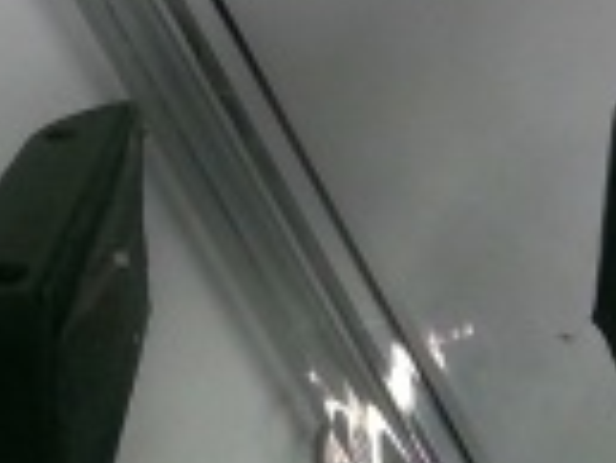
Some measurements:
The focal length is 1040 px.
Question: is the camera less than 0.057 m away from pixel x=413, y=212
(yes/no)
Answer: no

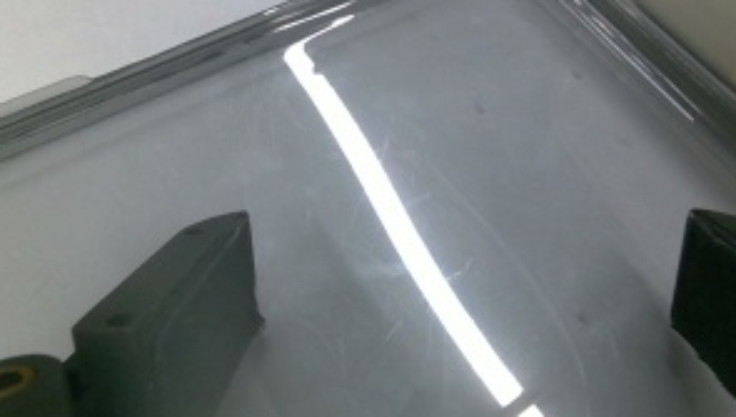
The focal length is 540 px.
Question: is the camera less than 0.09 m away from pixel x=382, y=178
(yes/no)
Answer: no

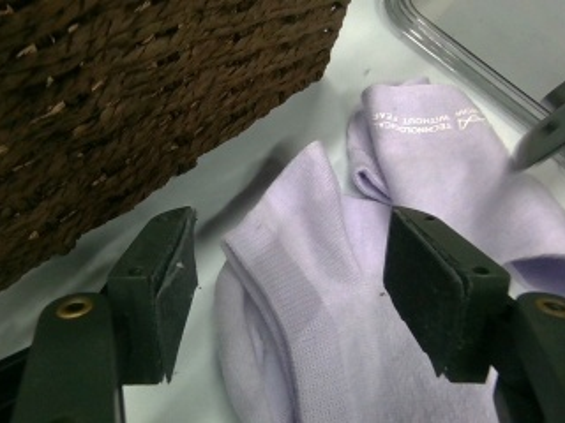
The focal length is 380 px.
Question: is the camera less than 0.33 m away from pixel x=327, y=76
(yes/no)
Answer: yes

